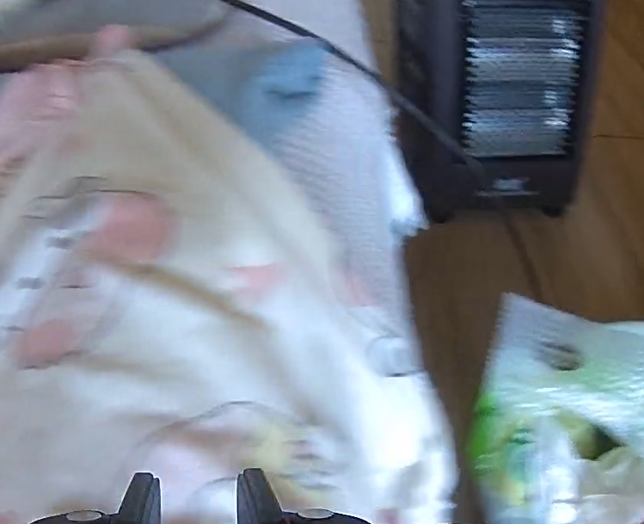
farther one between the surface at (239, 244) and the surface at (289, 458): the surface at (239, 244)
closer to camera (the surface at (320, 441) vs the surface at (226, 58)): the surface at (320, 441)
viewer distance to the surface at (163, 288): 27.7 cm
depth reading for the surface at (32, 177): 31.5 cm
the surface at (276, 31) z distance from camera: 51.9 cm
distance between the surface at (32, 177) and the surface at (239, 244): 12.3 cm
the surface at (226, 58) / the surface at (163, 288) distance: 16.7 cm
